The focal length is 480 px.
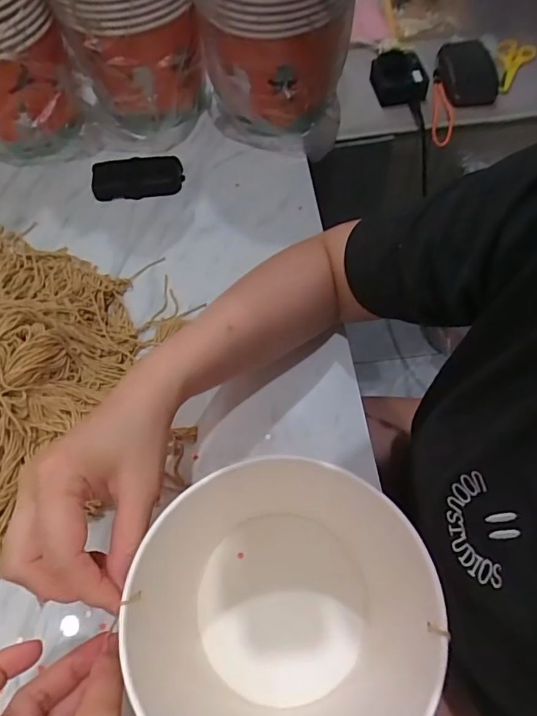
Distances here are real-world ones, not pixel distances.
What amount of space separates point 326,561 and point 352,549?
0.073 feet

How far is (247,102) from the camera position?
55.7cm

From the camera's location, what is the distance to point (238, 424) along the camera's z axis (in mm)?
438

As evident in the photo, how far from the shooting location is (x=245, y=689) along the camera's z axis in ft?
1.111

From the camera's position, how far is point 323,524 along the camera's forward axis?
38.5cm

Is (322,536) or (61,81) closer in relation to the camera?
(322,536)

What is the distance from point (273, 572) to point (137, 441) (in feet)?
0.559

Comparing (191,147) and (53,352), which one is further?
(191,147)

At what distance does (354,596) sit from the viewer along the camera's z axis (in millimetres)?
362

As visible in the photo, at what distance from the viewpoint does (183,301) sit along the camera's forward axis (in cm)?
50.6

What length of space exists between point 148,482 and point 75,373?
0.626 ft

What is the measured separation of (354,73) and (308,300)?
55.5 cm

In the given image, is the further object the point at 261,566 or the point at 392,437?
the point at 392,437

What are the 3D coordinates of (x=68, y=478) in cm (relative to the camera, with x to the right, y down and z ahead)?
(-10.4, 6.3, 25.0)

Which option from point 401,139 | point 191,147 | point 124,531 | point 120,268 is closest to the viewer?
point 124,531

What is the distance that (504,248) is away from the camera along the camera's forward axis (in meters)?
0.283

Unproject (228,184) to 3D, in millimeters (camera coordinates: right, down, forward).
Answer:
(-48, -209, 580)

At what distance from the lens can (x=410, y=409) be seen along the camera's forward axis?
64.0cm

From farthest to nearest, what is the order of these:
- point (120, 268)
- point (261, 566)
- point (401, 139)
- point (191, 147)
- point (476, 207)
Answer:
point (401, 139), point (191, 147), point (120, 268), point (261, 566), point (476, 207)

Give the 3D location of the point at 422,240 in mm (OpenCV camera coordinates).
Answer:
(108, -83, 337)

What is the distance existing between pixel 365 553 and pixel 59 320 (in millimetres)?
331

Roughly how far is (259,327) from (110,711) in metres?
0.251

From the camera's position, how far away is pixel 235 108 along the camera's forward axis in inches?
22.47
